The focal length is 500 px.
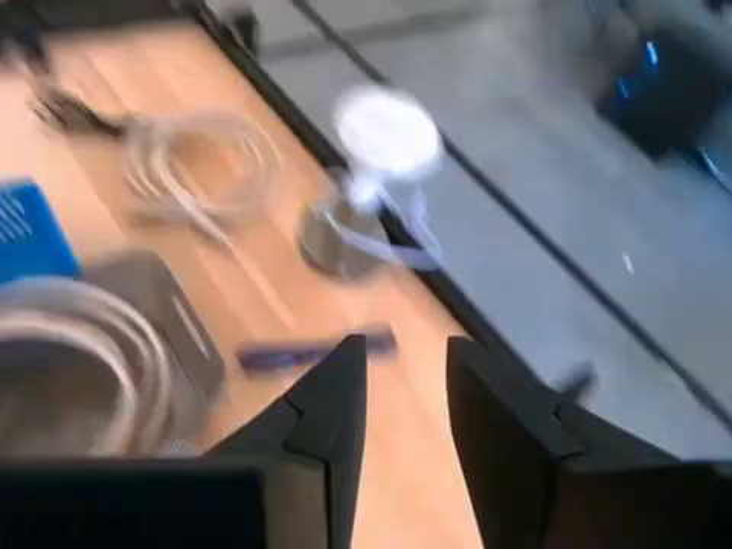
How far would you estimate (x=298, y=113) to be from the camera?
0.630 m

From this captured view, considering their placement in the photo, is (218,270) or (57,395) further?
(218,270)

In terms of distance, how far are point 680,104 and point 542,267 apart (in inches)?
51.07

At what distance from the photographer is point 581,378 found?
0.500 metres

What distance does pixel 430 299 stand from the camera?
0.540m

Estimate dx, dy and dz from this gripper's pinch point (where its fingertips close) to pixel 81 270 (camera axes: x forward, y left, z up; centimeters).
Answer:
(24.9, 21.7, 2.1)

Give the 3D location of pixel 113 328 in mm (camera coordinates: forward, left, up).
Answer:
(363, 186, -40)

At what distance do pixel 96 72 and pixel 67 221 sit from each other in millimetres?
232

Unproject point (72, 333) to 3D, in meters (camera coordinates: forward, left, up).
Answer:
(0.333, 0.199, -0.040)

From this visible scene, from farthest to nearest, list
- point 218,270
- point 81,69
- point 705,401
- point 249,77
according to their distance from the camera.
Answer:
1. point 705,401
2. point 249,77
3. point 81,69
4. point 218,270

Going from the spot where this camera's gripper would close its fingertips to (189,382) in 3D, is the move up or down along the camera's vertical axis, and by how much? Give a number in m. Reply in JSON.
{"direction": "down", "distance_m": 0.073}

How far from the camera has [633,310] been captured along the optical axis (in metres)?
1.887

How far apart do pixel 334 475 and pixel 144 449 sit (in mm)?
359

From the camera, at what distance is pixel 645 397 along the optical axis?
166.6cm

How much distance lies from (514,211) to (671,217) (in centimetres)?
87.8

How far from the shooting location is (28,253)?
1.397ft

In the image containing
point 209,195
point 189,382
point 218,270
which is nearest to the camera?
point 189,382

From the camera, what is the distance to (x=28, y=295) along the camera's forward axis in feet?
1.086

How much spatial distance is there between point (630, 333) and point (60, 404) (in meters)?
1.874

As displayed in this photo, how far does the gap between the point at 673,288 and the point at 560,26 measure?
6.467 ft

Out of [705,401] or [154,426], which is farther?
[705,401]

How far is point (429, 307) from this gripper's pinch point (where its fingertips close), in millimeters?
429

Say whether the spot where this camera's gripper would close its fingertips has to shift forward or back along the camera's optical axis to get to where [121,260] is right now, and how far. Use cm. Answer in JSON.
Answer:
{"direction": "forward", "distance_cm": 26.1}

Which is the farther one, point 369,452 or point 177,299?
point 369,452

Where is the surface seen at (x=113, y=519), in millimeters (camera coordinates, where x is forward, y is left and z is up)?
(35, 18, -17)

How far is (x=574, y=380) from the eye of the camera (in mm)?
503

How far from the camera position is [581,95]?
2724 millimetres
